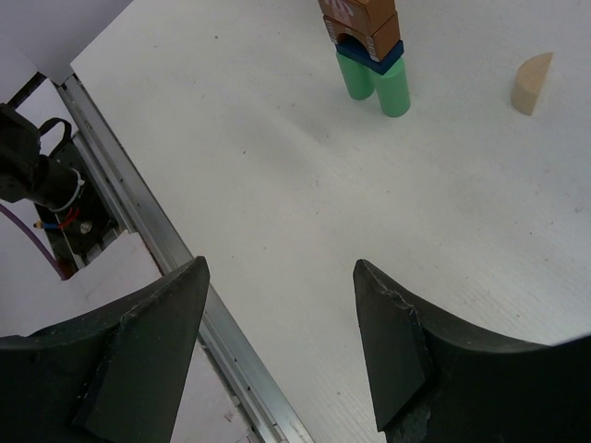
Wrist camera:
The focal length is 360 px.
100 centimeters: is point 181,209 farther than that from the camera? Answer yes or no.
no
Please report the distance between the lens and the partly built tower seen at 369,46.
around 29.9 centimeters
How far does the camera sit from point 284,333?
around 33.9 centimeters
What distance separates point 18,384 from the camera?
around 5.2 centimeters
